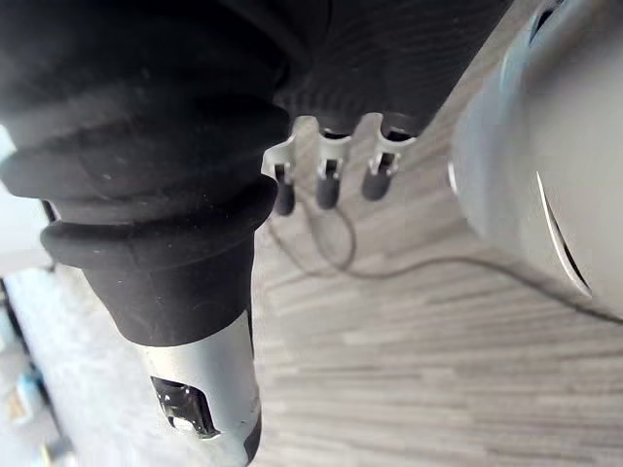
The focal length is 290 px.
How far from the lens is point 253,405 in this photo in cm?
9.1

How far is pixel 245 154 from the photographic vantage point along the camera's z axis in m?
0.061

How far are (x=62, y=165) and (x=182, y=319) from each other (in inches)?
1.51

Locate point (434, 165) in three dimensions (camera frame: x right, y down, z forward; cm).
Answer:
(22.7, -13.3, 52.9)

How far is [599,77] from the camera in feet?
0.418

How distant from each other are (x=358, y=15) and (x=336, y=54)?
0.037ft

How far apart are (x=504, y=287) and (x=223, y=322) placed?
564 mm

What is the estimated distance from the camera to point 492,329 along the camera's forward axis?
534 mm

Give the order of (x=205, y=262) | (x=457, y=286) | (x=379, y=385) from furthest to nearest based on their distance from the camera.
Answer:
(x=379, y=385) > (x=457, y=286) > (x=205, y=262)

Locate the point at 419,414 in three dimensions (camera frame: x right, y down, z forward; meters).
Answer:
(0.251, 0.389, 0.663)

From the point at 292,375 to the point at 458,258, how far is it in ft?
1.943

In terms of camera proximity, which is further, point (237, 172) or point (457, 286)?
point (457, 286)

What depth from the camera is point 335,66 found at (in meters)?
0.084

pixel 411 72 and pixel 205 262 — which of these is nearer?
pixel 205 262

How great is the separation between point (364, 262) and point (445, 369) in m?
0.268

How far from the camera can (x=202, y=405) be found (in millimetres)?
77

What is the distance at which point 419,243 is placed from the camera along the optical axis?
576 millimetres

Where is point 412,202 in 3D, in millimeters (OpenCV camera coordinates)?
(201, -73, 566)

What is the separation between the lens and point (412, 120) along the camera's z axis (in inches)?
4.59

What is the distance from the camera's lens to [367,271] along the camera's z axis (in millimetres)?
658

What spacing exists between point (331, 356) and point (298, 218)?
0.371 meters

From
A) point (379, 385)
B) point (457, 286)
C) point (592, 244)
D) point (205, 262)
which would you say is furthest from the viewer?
point (379, 385)

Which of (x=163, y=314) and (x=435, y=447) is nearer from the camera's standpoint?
(x=163, y=314)
